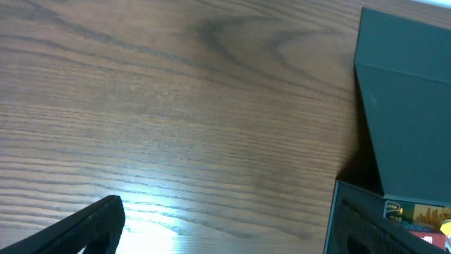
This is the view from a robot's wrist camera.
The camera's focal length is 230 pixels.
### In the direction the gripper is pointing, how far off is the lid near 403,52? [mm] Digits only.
271

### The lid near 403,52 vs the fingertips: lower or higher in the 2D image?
higher

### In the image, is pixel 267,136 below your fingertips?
no

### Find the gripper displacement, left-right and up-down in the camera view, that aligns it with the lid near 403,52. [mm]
right 254 and up 25

